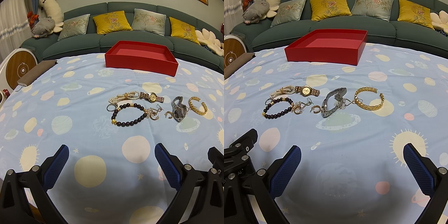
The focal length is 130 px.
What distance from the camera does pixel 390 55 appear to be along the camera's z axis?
0.363m

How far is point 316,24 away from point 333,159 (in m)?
1.118

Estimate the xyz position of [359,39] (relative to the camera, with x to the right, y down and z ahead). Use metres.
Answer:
(0.089, -0.301, 0.453)

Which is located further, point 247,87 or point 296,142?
point 247,87

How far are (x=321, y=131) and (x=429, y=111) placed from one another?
0.216 m

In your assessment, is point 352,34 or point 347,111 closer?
point 347,111

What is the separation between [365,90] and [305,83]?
0.140 metres

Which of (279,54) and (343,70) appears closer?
(343,70)

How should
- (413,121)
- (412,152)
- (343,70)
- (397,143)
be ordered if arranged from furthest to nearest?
(343,70)
(413,121)
(397,143)
(412,152)

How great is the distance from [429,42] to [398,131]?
3.433 ft

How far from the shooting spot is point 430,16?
0.790 metres

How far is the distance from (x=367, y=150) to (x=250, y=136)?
159 millimetres

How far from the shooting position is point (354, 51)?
0.295 meters

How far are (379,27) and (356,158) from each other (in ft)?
3.309

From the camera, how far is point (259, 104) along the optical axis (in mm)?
259

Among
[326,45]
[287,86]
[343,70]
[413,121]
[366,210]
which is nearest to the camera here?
[366,210]

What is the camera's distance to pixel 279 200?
130 mm

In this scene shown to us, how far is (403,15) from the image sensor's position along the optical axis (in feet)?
2.862

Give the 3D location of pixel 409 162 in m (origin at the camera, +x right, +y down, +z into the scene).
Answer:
(0.063, 0.046, 0.090)

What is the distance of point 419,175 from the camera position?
0.228ft

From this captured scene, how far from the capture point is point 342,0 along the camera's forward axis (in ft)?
3.165

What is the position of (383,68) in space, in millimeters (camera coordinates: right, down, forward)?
(130, -119, 311)

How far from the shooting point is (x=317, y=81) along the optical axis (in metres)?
0.287
